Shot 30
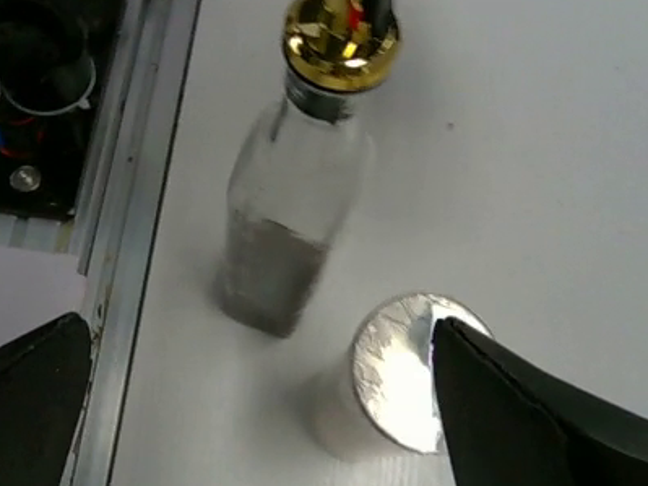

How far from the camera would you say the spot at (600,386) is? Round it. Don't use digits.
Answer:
Forty-five centimetres
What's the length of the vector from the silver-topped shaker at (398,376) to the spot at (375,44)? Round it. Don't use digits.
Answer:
Fourteen centimetres
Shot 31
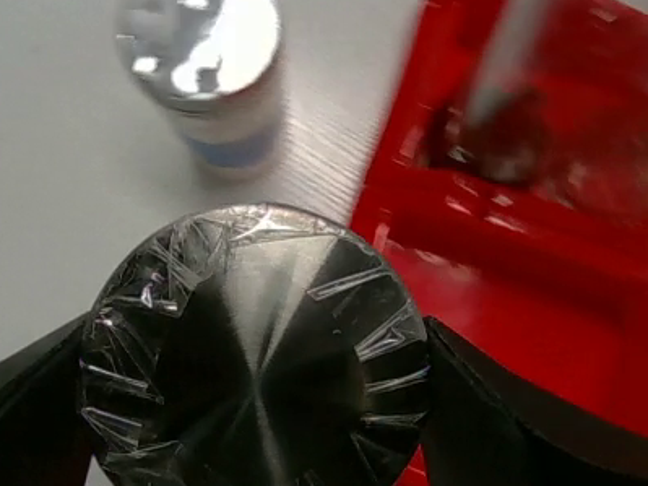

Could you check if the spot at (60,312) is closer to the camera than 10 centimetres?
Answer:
No
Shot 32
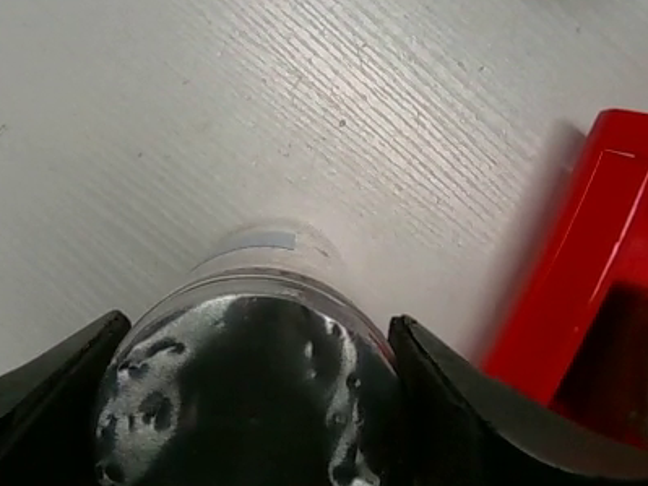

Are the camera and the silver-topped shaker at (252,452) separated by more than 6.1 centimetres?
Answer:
Yes
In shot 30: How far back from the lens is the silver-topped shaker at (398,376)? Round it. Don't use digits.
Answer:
Twenty-seven centimetres
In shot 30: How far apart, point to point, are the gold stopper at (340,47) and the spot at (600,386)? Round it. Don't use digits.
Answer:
Thirty-six centimetres
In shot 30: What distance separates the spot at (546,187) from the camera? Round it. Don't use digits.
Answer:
Fifty centimetres
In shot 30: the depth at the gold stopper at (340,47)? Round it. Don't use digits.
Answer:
Eighteen centimetres
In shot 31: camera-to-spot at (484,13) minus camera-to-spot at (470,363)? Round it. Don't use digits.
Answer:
Twenty-three centimetres
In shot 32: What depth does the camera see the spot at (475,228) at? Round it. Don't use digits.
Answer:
Twenty-six centimetres
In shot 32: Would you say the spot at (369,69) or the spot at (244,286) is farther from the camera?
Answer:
The spot at (369,69)
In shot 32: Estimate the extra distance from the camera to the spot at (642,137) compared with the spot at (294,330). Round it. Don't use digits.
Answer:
Twelve centimetres
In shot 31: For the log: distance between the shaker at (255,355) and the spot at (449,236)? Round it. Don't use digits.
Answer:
Twenty-three centimetres
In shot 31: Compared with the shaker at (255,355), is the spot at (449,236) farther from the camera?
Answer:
Yes
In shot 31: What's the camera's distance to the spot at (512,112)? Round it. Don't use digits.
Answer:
Thirty-one centimetres
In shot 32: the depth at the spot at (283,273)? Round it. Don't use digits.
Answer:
Twelve centimetres
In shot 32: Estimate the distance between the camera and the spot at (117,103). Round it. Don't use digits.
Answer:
Twenty-five centimetres
